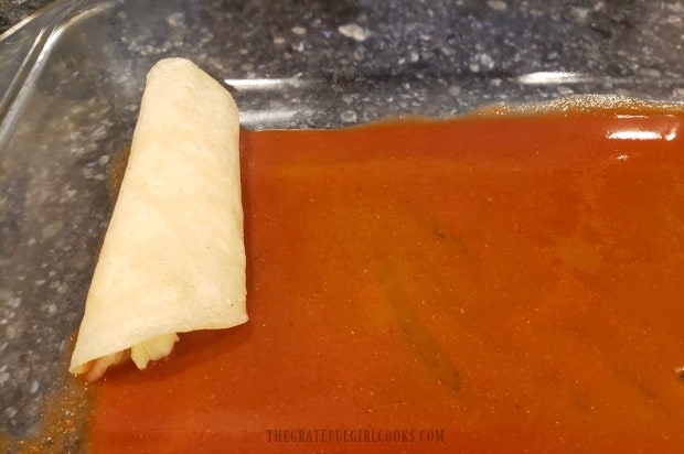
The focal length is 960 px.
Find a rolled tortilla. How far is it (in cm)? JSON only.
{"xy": [169, 228], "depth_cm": 41.1}
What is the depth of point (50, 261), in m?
0.444
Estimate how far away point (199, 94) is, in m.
0.469
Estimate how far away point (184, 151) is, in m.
0.439
